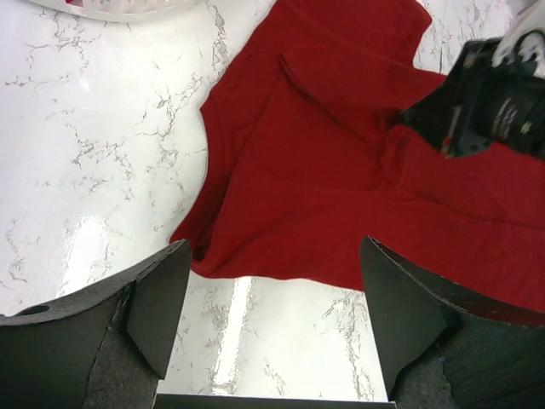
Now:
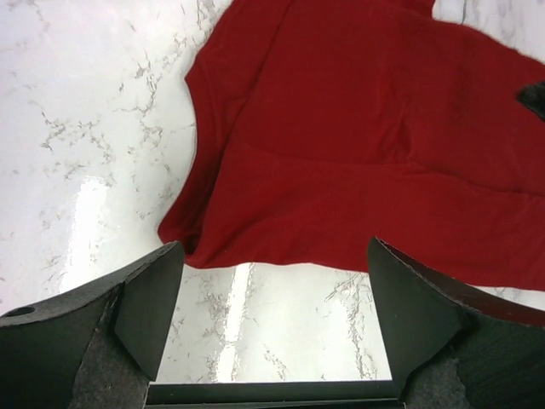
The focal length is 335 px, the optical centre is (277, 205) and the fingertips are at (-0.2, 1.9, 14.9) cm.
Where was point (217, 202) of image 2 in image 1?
[225, 217]
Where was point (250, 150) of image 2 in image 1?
[255, 172]
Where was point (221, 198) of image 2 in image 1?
[229, 213]
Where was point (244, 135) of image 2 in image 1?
[250, 159]
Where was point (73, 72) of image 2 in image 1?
[105, 100]
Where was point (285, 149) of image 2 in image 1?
[286, 173]
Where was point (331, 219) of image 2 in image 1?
[328, 239]
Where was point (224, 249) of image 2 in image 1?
[229, 260]
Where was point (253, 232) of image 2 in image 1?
[256, 246]
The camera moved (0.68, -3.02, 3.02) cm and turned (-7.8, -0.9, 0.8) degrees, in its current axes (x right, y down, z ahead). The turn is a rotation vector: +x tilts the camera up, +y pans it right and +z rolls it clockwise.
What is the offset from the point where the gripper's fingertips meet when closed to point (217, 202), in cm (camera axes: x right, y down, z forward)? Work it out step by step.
Match in image 1: (225, 217)
Lens distortion: small
Without the rotation = (225, 217) rotated by (7.8, 0.9, -0.8) degrees = (230, 172)
Parallax in y = 172 - 202 = -30 px
Pixels from centre = 172 - 205 = -33 px
Depth = (focal length * move down - pixels from centre * move ahead) / parallax = (335 * (-3.02) - (-33) * 3.02) / (-30) = (-1011.7 - (-99.66)) / (-30) = -912.04 / (-30) = 30.4 cm
Right of the camera = (x - centre x) * depth / focal length = (217 - 277) * 30.4 / 335 = -5.4 cm
Down from the camera = (y - centre y) * depth / focal length = (202 - 205) * 30.4 / 335 = -0.3 cm
Offset = (right, down, depth) - fingertips = (-5.4, -0.3, 30.4) - (-0.2, 1.9, 14.9) = (-5.2, -2.2, 15.5) cm
If I closed now, would that point be between the fingertips? no
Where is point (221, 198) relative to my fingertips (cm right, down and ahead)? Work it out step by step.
Match in image 1: (229, 213)
Lens distortion: small
Without the rotation = (229, 213) rotated by (7.8, 0.9, -0.8) degrees = (234, 168)
Parallax in y = 168 - 198 = -30 px
Pixels from centre = 168 - 205 = -37 px
Depth = (focal length * move down - pixels from centre * move ahead) / parallax = (335 * (-3.02) - (-37) * 3.02) / (-30) = (-1011.7 - (-111.74)) / (-30) = -899.96 / (-30) = 30.0 cm
Right of the camera = (x - centre x) * depth / focal length = (221 - 277) * 30.0 / 335 = -5.0 cm
Down from the camera = (y - centre y) * depth / focal length = (198 - 205) * 30.0 / 335 = -0.6 cm
Offset = (right, down, depth) - fingertips = (-5.0, -0.6, 30.0) - (-0.2, 1.9, 14.9) = (-4.8, -2.5, 15.1) cm
If I closed now, would that point be between the fingertips? no
